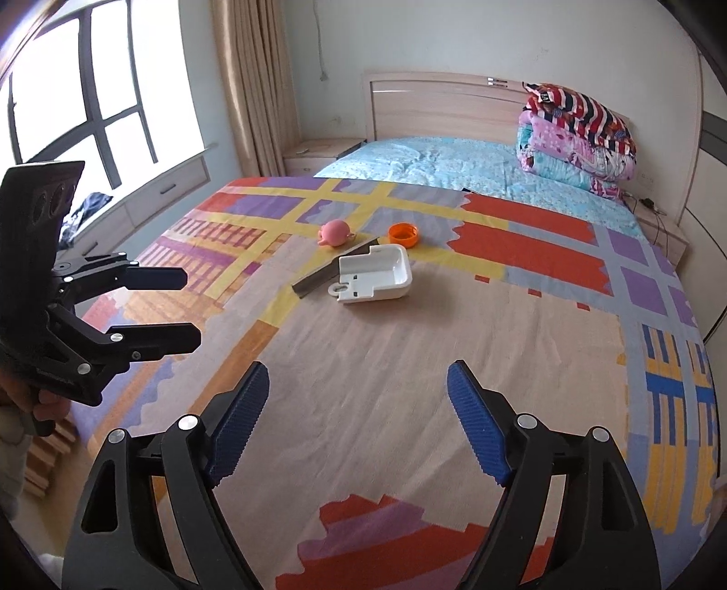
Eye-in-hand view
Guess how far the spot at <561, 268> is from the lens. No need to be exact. 0.23 metres.
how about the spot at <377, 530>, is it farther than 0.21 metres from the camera No.
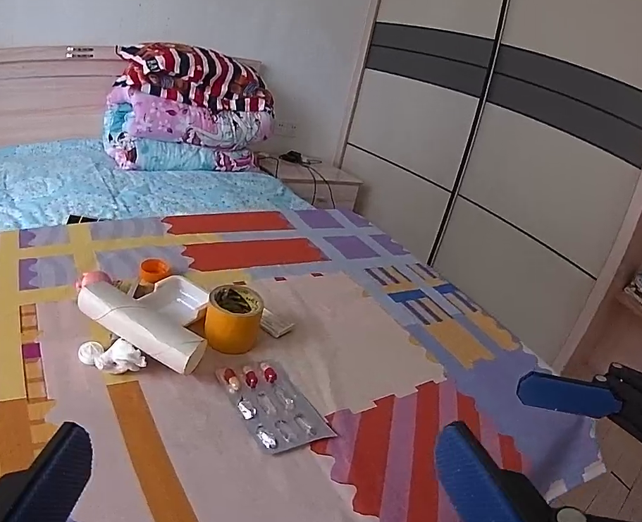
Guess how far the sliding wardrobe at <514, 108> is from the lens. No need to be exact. 1.75 metres.
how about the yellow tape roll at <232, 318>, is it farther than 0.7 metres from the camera No.
